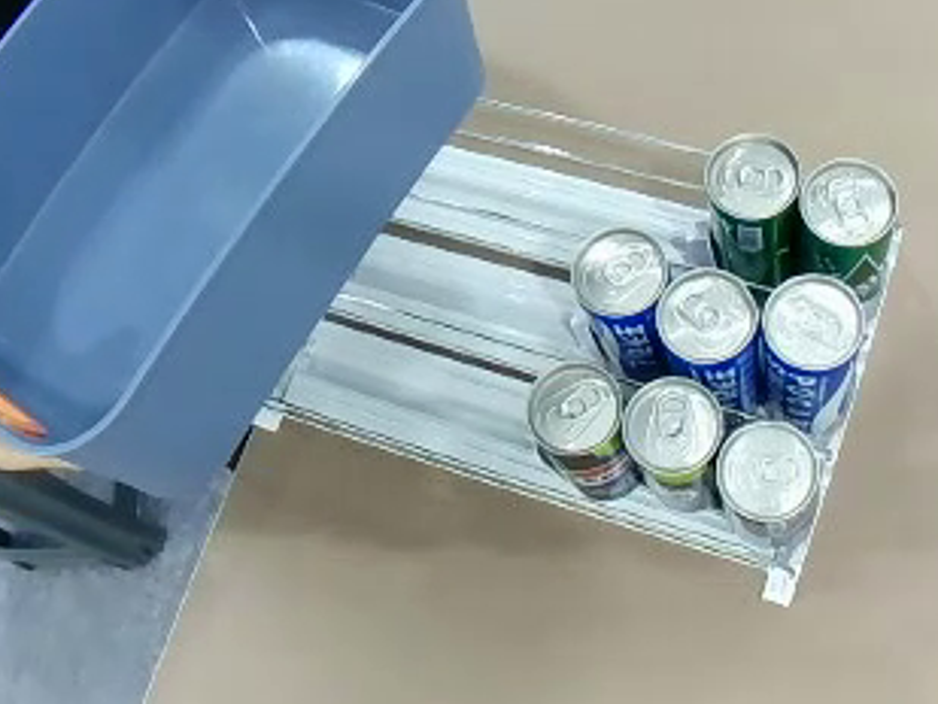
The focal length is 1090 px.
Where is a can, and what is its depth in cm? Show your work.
Location: (578, 399)
Edges: (536, 442), (619, 426)
Size in pixels = sqrt((619 - 536)**2 + (442 - 426)**2) = 85 px
True size ~ 4.4 cm
Depth = focal length * true size / size in pixels = 1090 * 4.4 / 85 = 56.4 cm
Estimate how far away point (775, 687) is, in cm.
63.3
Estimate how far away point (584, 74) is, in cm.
76.0
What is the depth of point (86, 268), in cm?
51.8
